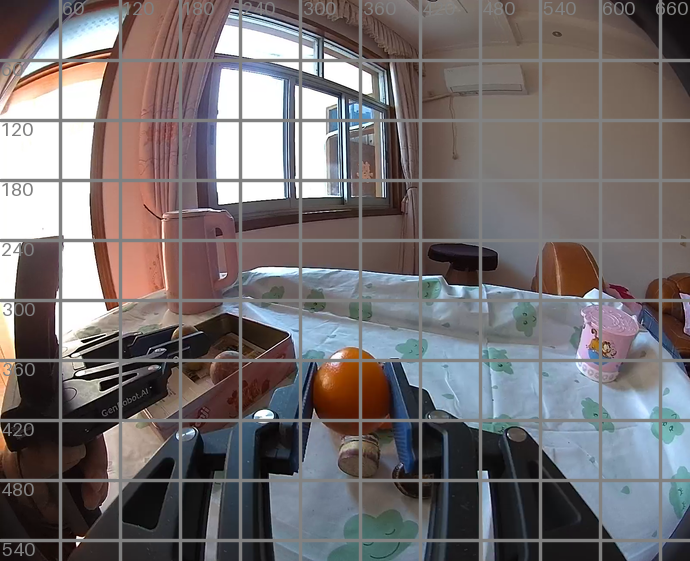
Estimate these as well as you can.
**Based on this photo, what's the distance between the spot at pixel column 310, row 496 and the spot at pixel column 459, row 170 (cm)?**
Looks like 267 centimeters.

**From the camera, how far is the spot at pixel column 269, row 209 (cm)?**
It's 146 centimeters away.

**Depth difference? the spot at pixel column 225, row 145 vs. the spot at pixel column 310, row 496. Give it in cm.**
By about 100 centimeters.

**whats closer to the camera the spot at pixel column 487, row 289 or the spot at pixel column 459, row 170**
It's the spot at pixel column 487, row 289.

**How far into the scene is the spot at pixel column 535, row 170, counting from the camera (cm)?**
It's about 170 centimeters away.

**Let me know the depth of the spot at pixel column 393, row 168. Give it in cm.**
222 centimeters from the camera.

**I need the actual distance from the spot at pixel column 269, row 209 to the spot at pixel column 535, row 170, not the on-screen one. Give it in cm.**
About 221 centimeters.

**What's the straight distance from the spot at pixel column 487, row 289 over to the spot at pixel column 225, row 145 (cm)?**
Straight line: 143 centimeters.

